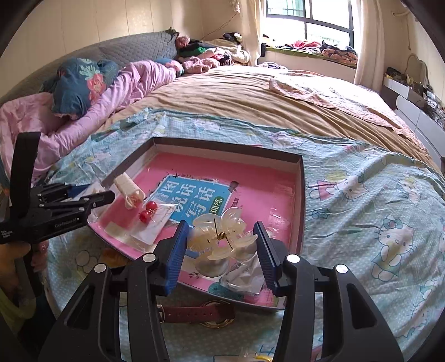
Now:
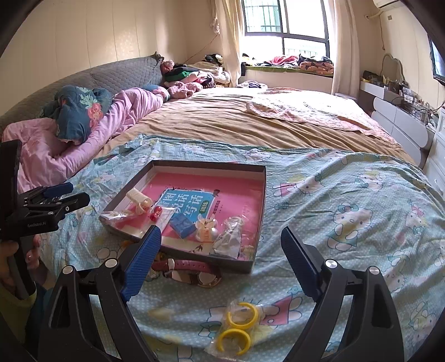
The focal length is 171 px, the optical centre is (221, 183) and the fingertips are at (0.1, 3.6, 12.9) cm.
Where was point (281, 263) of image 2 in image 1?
[318, 301]
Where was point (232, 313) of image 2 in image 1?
out of view
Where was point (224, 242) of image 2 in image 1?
[245, 271]
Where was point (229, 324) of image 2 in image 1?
out of view
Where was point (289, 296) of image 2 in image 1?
[320, 346]
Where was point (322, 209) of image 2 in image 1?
[367, 222]
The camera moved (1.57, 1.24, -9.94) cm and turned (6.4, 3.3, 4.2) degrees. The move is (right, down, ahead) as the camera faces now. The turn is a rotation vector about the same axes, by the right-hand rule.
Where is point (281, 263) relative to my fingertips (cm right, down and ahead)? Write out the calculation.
In image 1: (318, 301)
Lens distortion: too large to triangulate
Depth by eye ≈ 21.5 cm
Right of the camera ≈ 8.8 cm
Down from the camera ≈ 11.6 cm
Offset = (right, down, depth) - fingertips = (8.8, 11.6, 21.5) - (0.1, 3.6, 12.9) = (8.7, 8.0, 8.6) cm
If I closed now, would that point be between the fingertips? no
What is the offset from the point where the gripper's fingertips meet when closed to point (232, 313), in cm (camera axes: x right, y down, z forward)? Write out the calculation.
In image 1: out of view, so can't triangulate
Depth by eye ≈ 16.3 cm
Right of the camera ≈ 1.3 cm
Down from the camera ≈ 15.9 cm
Offset = (right, down, depth) - fingertips = (1.3, 15.9, 16.3) - (0.1, 3.6, 12.9) = (1.2, 12.3, 3.4) cm
If I closed now, would that point be between the fingertips? no
